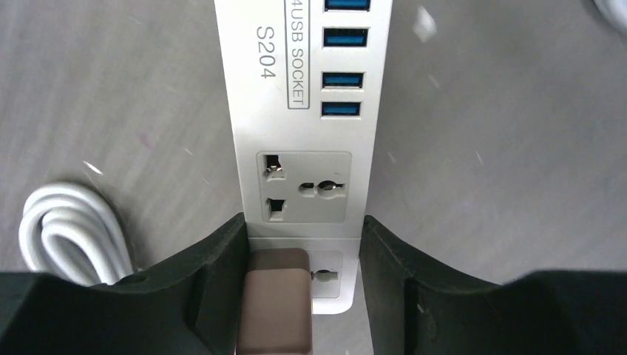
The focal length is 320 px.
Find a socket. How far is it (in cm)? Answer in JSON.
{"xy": [305, 195], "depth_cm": 12.4}
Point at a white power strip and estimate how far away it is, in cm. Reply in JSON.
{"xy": [303, 46], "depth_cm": 9.3}
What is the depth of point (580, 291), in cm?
3.2
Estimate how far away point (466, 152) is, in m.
0.179
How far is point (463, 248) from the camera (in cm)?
21.7
